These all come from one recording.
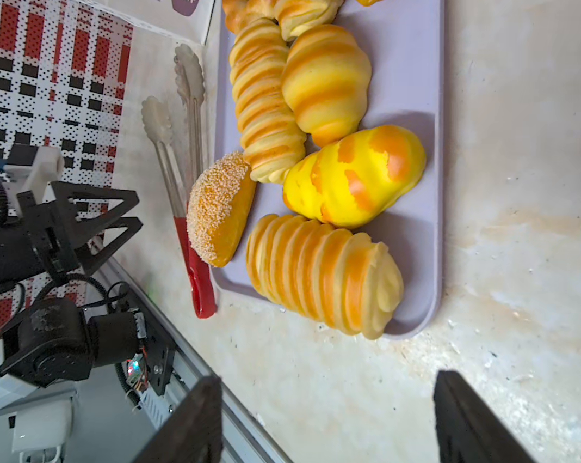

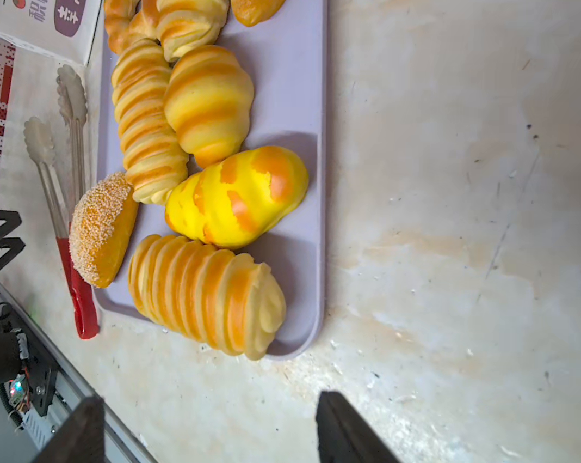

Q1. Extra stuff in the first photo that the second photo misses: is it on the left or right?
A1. left

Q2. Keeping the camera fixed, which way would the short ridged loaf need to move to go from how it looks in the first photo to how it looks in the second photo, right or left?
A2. left

